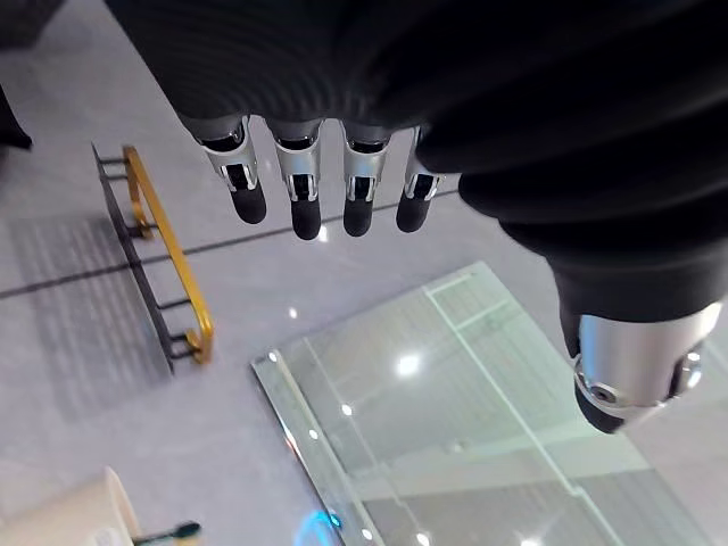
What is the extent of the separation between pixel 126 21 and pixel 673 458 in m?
0.952

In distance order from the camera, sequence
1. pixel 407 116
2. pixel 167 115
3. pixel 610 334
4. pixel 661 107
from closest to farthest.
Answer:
1. pixel 661 107
2. pixel 407 116
3. pixel 610 334
4. pixel 167 115

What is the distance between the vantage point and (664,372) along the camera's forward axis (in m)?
0.124

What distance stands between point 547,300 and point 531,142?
33.94 inches

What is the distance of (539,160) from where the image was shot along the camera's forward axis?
0.061 meters

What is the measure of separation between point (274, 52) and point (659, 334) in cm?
13.6

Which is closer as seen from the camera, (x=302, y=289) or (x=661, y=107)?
(x=661, y=107)

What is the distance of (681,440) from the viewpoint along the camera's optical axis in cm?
69.0

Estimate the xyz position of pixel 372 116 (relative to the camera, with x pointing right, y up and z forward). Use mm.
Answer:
(0, 35, 72)

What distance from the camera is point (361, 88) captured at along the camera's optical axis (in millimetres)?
65

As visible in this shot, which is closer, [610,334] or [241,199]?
[610,334]

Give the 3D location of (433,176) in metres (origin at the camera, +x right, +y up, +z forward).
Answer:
(0.031, 0.054, 0.175)

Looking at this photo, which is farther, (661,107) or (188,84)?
(188,84)

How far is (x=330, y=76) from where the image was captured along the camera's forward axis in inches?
2.51

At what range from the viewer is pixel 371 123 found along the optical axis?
7.6 centimetres

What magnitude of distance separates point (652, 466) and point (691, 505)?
0.089 meters

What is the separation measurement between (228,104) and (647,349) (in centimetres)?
14.8

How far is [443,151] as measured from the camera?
6.8 centimetres

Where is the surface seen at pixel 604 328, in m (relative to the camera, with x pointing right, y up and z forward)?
(0.083, -0.016, 0.122)

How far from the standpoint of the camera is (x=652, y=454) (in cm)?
65.6

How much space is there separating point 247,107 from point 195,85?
1.0 cm

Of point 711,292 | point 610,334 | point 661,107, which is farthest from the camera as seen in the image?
point 610,334

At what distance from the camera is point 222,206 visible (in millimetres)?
662
